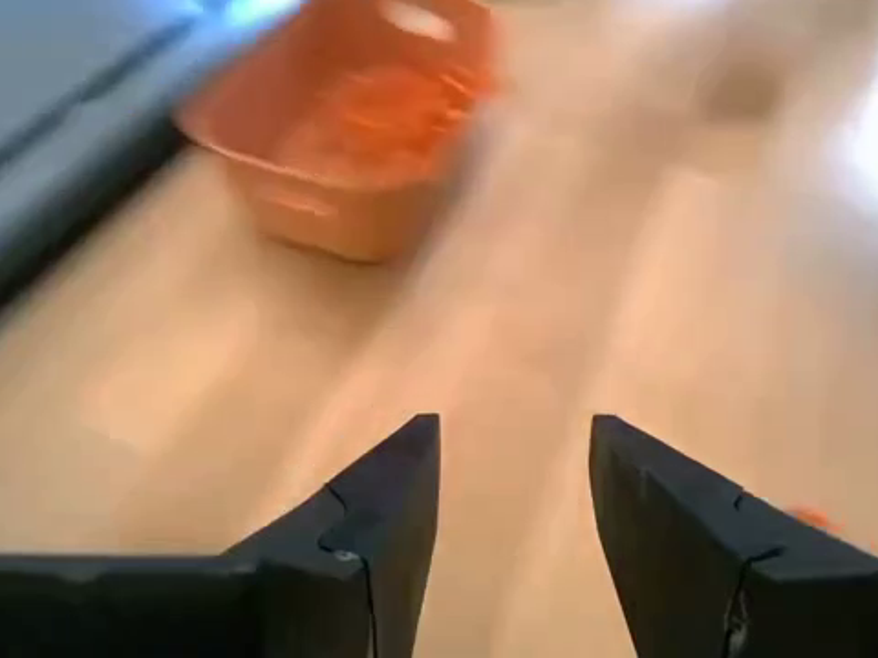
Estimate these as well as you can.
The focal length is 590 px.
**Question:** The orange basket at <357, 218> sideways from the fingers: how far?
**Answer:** 6 centimetres left.

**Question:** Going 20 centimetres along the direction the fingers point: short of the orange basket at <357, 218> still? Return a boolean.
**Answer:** False

